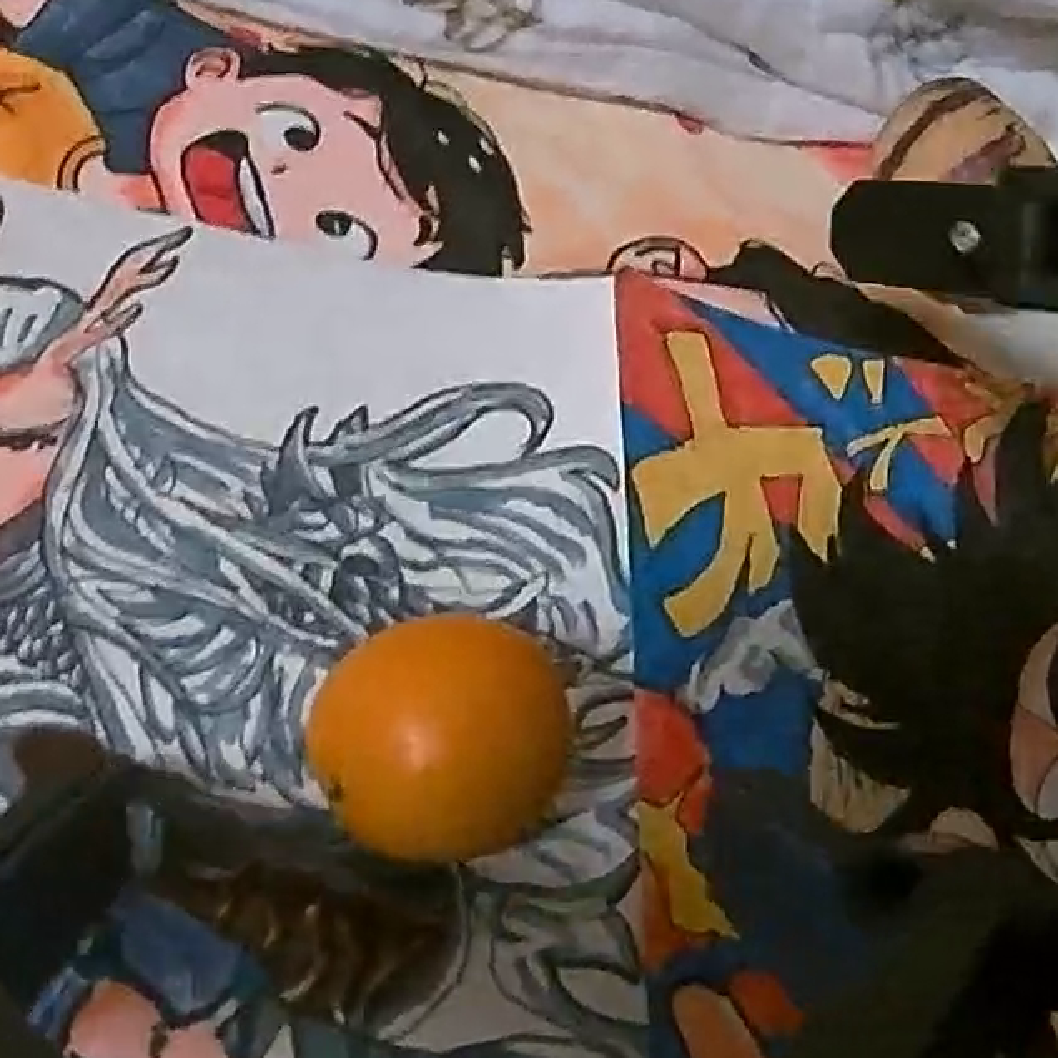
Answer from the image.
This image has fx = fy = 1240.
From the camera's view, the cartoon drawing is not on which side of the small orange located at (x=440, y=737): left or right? Right.
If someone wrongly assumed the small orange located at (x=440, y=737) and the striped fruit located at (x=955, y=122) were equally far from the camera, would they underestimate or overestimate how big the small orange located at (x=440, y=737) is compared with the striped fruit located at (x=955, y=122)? Overestimate.
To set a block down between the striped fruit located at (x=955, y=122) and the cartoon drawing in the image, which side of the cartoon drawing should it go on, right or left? Right.
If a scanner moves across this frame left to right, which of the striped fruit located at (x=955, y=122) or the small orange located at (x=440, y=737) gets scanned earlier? The small orange.
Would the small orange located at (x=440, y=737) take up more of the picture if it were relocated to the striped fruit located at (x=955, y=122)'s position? No.
